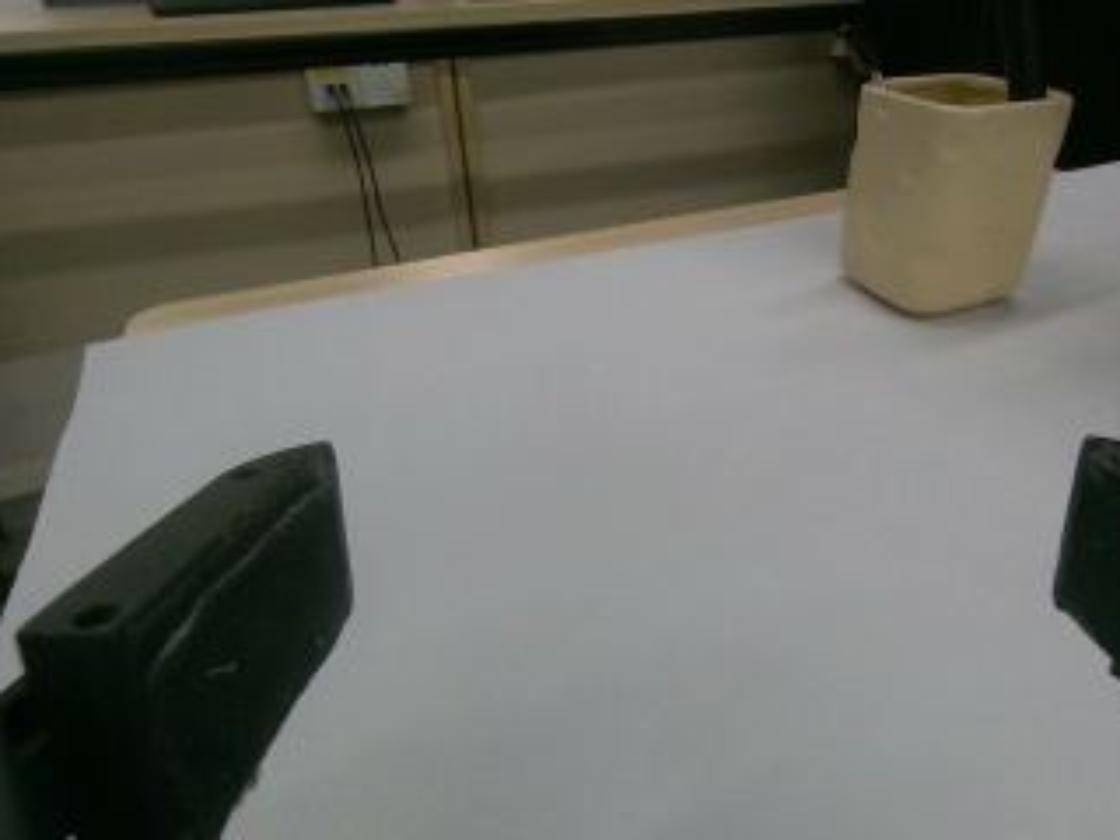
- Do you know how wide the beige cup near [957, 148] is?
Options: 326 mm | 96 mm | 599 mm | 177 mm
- 96 mm
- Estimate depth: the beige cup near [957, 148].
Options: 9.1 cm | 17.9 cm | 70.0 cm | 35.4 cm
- 35.4 cm
